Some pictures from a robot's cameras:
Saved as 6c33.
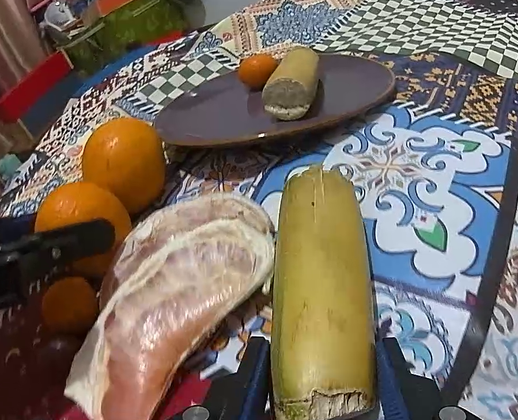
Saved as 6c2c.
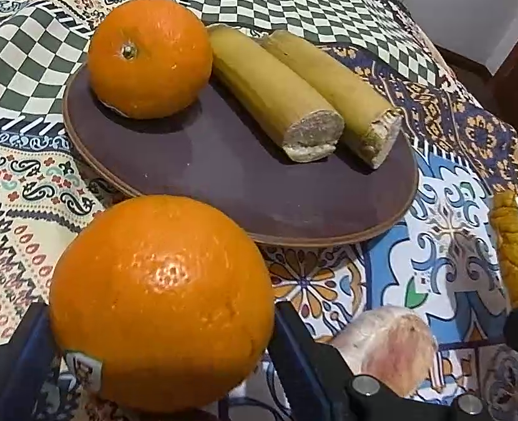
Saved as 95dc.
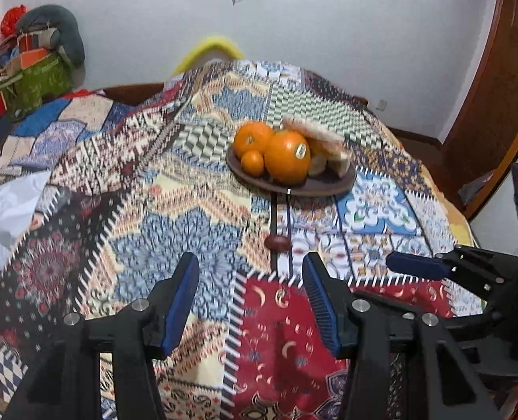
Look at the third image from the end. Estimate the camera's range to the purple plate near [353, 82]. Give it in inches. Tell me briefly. Depth: 10.3 in.
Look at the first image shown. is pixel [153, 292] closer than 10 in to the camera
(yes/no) yes
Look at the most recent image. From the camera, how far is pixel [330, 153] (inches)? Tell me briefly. Somewhere near 11.9 in.
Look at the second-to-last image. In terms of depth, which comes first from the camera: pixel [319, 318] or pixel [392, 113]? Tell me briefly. Should be pixel [319, 318].
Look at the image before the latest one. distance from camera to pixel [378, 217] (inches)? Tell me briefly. 6.6 in.
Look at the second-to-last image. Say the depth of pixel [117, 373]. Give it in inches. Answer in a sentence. I'd say 3.3 in.
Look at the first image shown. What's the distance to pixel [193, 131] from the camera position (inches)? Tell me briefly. About 10.8 in from the camera.
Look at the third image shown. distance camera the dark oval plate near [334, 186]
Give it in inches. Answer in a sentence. I'd say 12.5 in.
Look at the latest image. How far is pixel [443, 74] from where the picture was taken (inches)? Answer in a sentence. It's roughly 53.1 in from the lens.
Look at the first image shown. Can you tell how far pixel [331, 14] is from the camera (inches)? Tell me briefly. Looks like 16.8 in.
